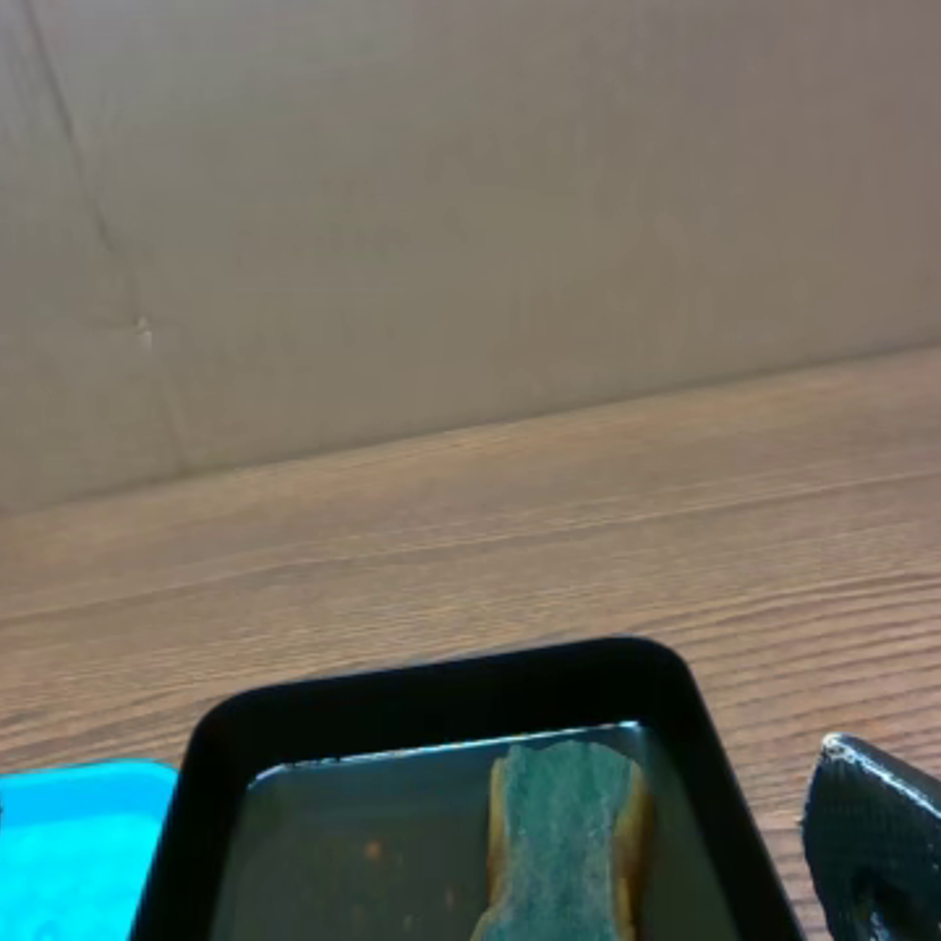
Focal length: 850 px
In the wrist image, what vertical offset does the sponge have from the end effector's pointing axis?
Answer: 142 millimetres down.
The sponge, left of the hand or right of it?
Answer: Right.
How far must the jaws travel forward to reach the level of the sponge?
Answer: 124 millimetres.
